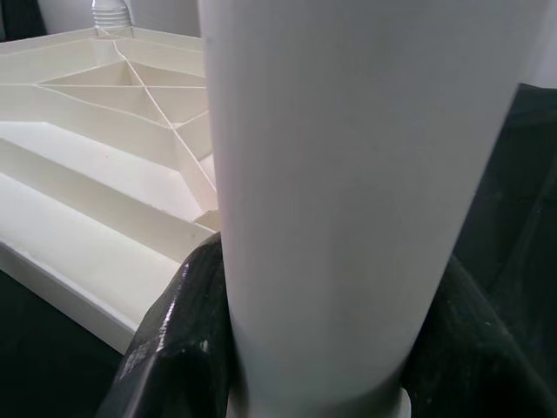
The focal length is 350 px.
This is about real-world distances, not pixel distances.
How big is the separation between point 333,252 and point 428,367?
2.9cm

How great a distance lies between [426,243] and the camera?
5.2cm

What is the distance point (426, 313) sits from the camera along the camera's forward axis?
60mm

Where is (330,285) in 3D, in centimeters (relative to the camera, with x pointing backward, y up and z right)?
(-5.2, -1.2, 0.8)

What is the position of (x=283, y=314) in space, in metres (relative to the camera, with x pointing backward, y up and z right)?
(-0.055, -0.017, 0.001)

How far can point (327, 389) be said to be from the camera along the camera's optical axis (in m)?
0.06

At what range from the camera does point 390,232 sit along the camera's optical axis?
0.05m

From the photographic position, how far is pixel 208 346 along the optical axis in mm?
55

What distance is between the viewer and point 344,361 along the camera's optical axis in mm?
57

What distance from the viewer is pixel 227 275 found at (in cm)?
6.1

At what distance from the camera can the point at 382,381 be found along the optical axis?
0.06m

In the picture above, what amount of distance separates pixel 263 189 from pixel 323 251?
0.01 meters

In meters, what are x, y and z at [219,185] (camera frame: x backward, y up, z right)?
(-0.057, 0.003, -0.009)

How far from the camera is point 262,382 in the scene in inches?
2.50

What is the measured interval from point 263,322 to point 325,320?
10 millimetres
